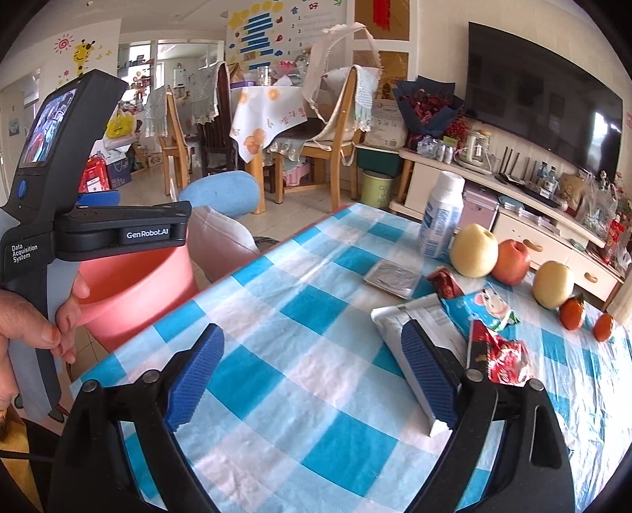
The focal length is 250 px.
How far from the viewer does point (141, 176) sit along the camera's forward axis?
239.5 centimetres

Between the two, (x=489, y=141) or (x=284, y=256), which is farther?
(x=489, y=141)

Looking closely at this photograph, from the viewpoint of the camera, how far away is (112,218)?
0.301 feet

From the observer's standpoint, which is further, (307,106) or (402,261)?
(307,106)

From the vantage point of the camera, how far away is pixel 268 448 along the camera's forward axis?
0.454 ft

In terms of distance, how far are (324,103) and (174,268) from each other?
4.774ft

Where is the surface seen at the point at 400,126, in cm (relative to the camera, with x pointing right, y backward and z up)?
(52.4, -130.6, 80.6)

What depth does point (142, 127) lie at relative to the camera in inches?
88.59

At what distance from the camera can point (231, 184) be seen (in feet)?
2.055

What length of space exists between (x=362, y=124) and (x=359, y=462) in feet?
4.719

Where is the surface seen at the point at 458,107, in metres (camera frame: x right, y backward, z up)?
(0.823, -1.046, 0.858)

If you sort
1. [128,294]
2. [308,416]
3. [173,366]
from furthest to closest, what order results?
[128,294]
[308,416]
[173,366]

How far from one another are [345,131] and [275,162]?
475 mm

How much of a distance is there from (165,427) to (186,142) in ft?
5.979

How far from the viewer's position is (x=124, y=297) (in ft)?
0.603

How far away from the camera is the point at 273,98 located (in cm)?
110.6

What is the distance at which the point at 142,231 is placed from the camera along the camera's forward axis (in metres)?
0.109

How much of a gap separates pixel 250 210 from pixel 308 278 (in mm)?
479

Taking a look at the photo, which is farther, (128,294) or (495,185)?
(495,185)

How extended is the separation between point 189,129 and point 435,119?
64.78 inches

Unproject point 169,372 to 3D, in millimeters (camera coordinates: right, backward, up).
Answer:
(-53, -70, -42)

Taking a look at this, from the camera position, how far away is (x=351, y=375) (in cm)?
19.9

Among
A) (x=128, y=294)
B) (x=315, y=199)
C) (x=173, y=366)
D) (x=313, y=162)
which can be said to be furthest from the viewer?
(x=313, y=162)
